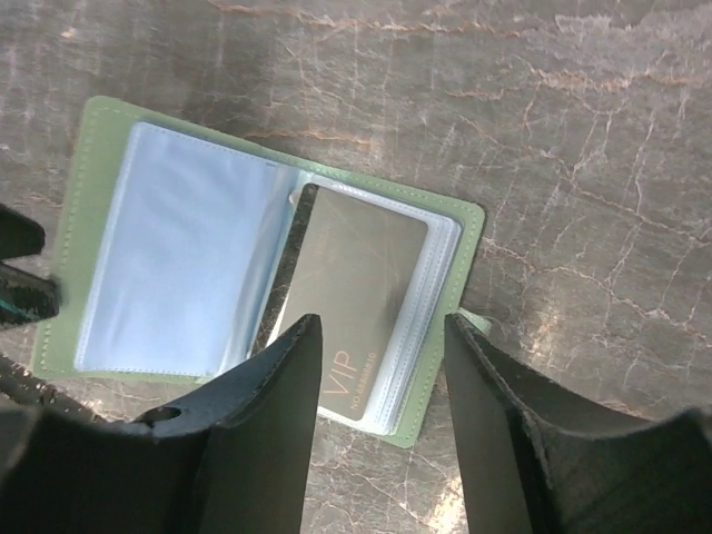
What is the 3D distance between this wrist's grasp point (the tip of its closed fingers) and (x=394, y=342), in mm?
47

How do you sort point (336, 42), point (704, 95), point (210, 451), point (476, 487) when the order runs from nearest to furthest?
point (210, 451), point (476, 487), point (704, 95), point (336, 42)

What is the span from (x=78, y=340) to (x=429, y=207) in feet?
0.452

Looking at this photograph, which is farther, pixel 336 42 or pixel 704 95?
pixel 336 42

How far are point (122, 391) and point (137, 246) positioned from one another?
0.313 ft

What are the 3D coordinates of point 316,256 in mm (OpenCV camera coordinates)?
(-16, -4, 197)

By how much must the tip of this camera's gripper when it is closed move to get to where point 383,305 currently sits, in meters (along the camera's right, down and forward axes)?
(0.003, -0.002, 0.046)

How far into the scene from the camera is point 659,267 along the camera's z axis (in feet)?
0.568

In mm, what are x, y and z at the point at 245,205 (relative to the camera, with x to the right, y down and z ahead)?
(-45, -25, 200)

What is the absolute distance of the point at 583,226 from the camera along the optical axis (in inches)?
7.06

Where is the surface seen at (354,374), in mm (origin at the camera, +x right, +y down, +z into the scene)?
(0, 44, 197)

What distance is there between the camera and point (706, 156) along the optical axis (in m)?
0.167

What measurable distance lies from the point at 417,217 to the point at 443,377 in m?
0.067

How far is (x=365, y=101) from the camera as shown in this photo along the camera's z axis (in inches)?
7.86

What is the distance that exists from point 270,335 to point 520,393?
138 mm

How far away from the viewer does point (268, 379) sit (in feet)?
0.302

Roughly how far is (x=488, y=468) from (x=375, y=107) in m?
0.154

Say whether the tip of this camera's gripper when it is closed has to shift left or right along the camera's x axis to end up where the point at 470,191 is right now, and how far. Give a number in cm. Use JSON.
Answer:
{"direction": "right", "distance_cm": 3.7}

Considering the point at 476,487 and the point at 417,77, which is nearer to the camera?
the point at 476,487

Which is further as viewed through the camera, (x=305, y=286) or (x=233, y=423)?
(x=305, y=286)

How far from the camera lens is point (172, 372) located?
0.197m

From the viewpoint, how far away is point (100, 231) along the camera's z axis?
17.0 centimetres

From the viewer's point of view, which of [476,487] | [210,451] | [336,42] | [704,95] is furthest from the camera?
[336,42]

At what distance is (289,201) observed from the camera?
0.198 metres

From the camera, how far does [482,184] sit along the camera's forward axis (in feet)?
0.619

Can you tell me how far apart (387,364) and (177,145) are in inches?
4.58

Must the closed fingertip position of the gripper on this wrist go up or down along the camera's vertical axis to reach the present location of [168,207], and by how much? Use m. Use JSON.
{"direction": "up", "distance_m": 0.040}
